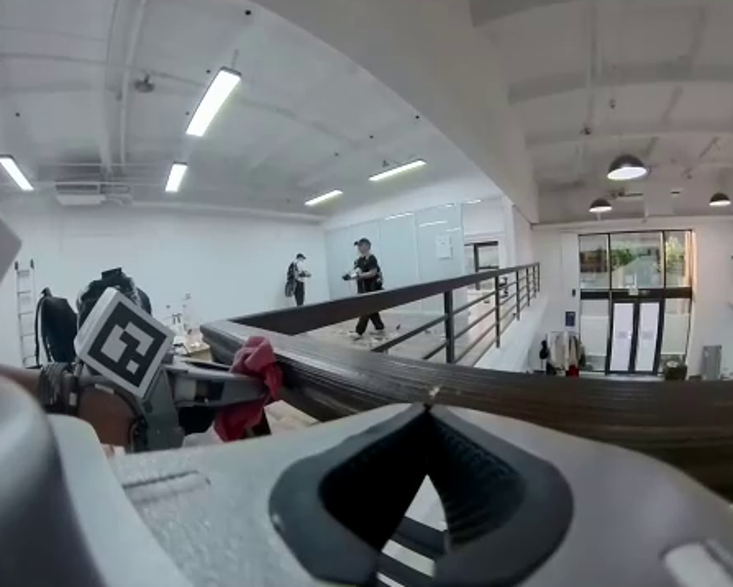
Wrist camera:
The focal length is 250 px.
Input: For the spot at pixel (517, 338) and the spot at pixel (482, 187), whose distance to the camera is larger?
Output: spot at pixel (482, 187)
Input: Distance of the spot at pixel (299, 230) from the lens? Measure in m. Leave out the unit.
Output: 6.88
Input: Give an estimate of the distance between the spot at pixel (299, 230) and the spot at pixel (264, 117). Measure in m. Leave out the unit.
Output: 3.55
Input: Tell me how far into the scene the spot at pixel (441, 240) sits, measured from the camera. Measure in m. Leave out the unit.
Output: 4.79
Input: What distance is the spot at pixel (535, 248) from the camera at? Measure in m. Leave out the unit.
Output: 5.85
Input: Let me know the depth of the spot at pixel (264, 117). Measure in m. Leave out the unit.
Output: 3.49
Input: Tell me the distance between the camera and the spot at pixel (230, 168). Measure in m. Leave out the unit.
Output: 5.04
